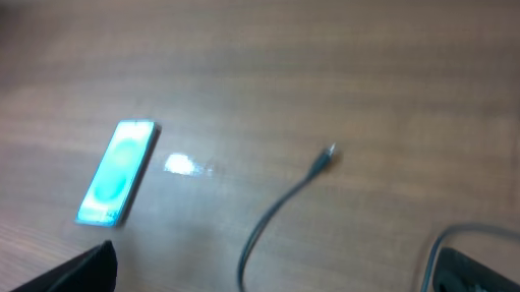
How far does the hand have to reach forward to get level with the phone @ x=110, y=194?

11 inches.

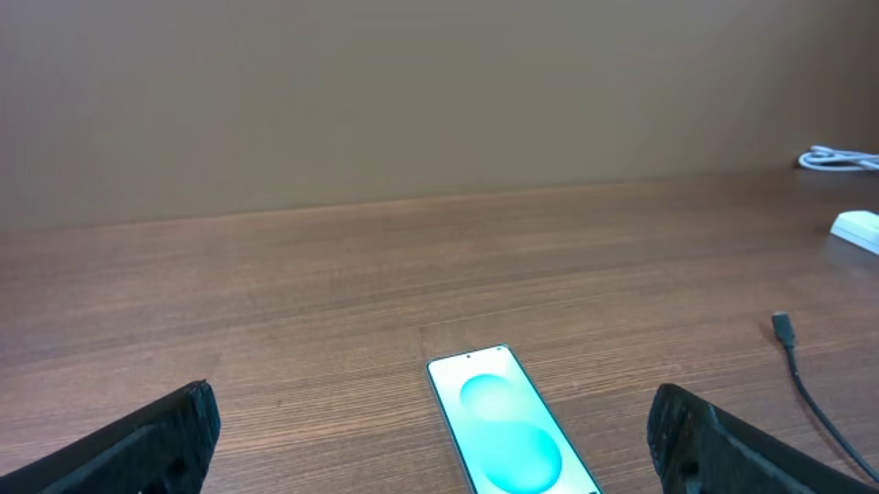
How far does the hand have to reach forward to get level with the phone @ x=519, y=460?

4 inches.

